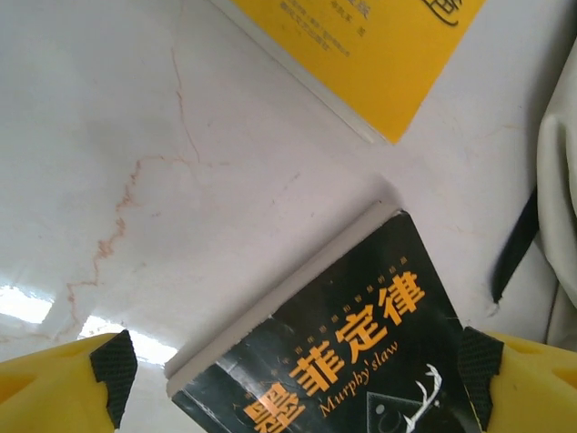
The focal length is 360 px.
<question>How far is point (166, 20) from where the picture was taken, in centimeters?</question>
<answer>14.3 cm</answer>
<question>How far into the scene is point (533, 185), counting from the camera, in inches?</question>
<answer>9.6 in</answer>
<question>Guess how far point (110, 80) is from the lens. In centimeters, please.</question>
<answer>14.0 cm</answer>
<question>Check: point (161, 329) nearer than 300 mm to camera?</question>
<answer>yep</answer>
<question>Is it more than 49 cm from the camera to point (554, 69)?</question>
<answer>nope</answer>
